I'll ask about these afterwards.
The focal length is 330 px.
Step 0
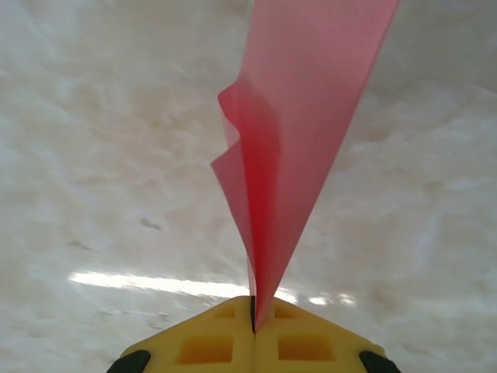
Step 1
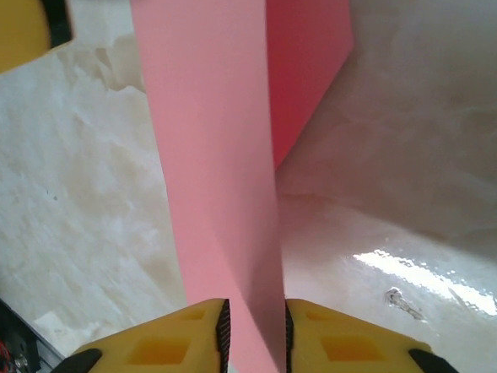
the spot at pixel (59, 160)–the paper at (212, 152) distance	138 millimetres.
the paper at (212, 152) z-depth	142 millimetres.
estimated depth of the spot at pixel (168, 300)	199 millimetres.
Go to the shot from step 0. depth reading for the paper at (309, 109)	210 millimetres.
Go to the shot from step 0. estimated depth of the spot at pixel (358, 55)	207 millimetres.
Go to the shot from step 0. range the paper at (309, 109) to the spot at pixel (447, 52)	93 millimetres.
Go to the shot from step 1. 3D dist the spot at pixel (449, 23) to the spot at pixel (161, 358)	112 millimetres.
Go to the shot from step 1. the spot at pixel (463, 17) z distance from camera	88 millimetres.
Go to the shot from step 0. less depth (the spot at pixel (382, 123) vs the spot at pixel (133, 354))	The spot at pixel (133, 354).
